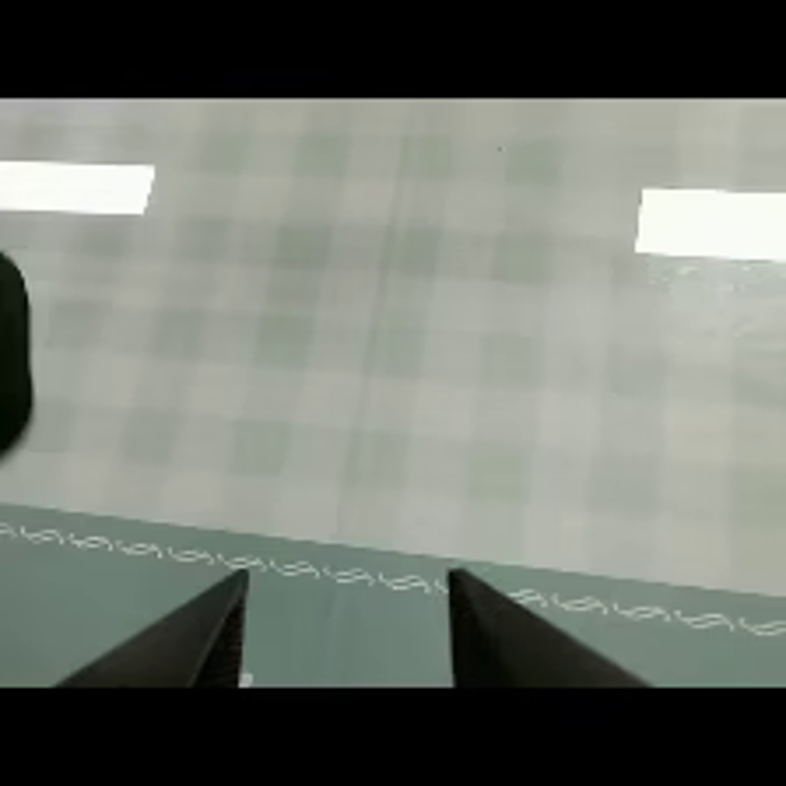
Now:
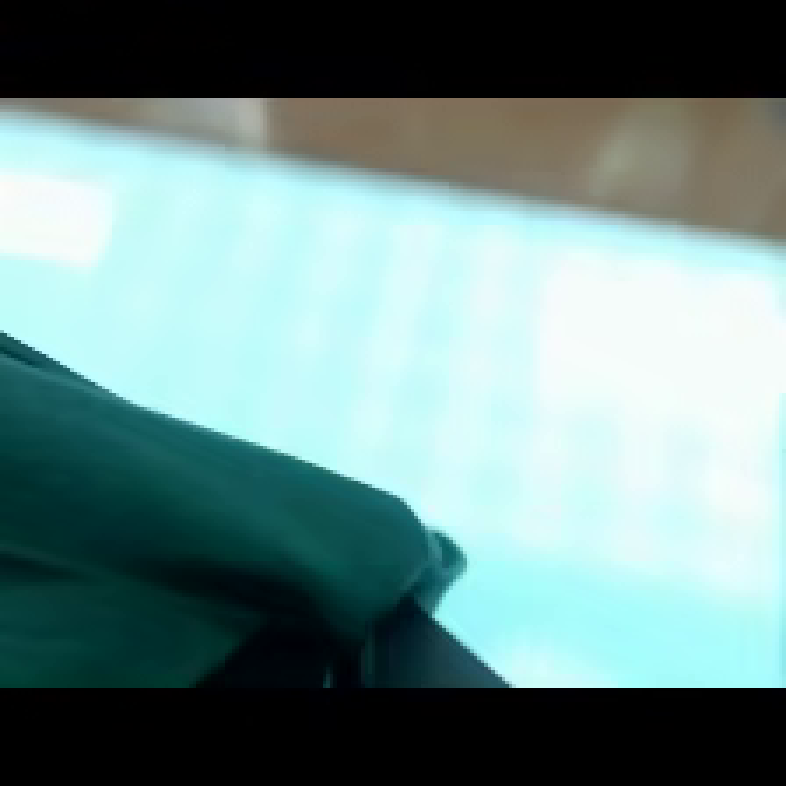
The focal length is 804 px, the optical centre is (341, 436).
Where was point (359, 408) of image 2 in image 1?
[433, 448]
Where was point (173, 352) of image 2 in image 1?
[189, 399]
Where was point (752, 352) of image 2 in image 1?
out of view
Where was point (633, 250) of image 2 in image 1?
out of view
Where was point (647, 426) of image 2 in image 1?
out of view
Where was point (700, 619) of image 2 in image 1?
out of view
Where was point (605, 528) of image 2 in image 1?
out of view
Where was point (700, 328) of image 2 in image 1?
out of view
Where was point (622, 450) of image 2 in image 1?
out of view
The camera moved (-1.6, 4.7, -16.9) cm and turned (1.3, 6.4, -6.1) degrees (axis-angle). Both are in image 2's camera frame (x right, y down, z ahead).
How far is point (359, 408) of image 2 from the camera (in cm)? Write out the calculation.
Same point in image 1: (433, 448)
Lens distortion: small
With the camera's turn undone = (433, 448) rotated by (-1.3, -6.4, 6.1) degrees = (340, 471)
Shift in y = 471 - 408 = 63 px
Pixels from centre = 471 - 436 = 35 px
Depth = (focal length * move down - pixels from centre * move ahead) / shift = (804 * 4.7 - 35 * (-16.9)) / 63 = (3778.8 - (-591.5)) / 63 = 4370.3 / 63 = 69.4 cm
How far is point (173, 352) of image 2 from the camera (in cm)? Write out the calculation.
Same point in image 1: (189, 399)
Lens distortion: small
With the camera's turn undone = (189, 399) rotated by (-1.3, -6.4, 6.1) degrees = (98, 395)
Shift in x = 98 - 173 = -75 px
Pixels from centre = 98 - 341 = -243 px
Depth = (focal length * move right - pixels from centre * move ahead) / shift = (804 * (-1.6) - (-243) * (-16.9)) / (-75) = (-1286.4 - 4106.7) / (-75) = -5393.1 / (-75) = 71.9 cm
